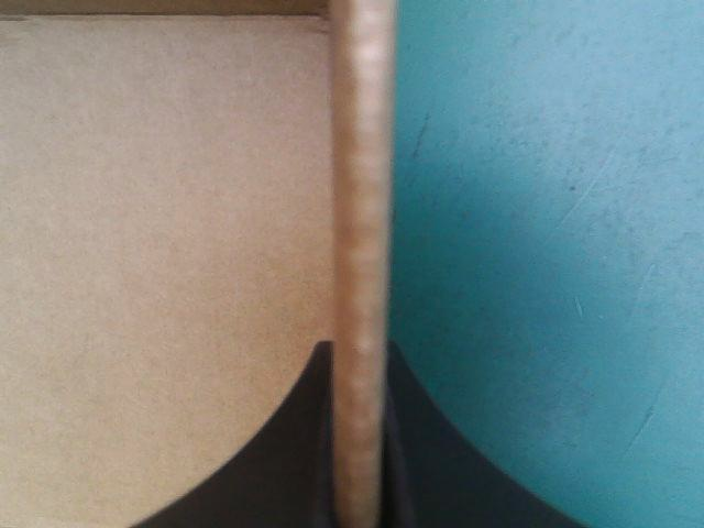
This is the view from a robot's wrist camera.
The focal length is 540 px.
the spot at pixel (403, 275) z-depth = 29 cm
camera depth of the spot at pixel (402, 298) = 29 cm
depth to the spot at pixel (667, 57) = 25 cm
